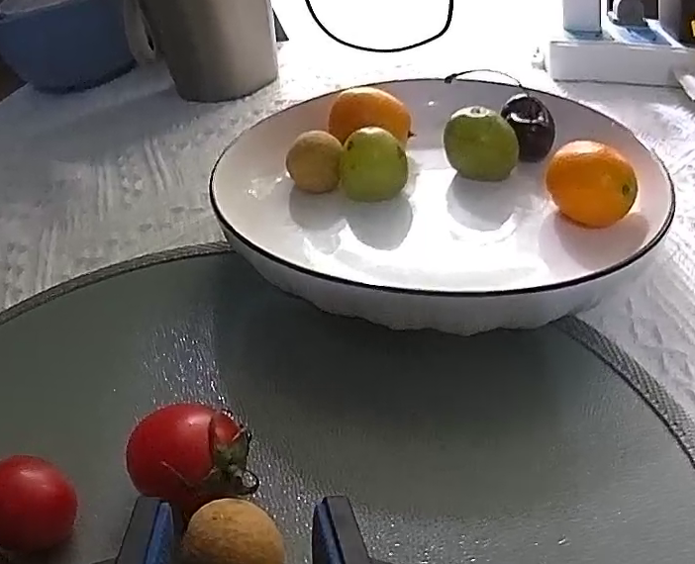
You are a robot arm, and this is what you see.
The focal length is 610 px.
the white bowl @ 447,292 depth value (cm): 15.9
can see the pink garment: no
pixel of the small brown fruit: 232,551
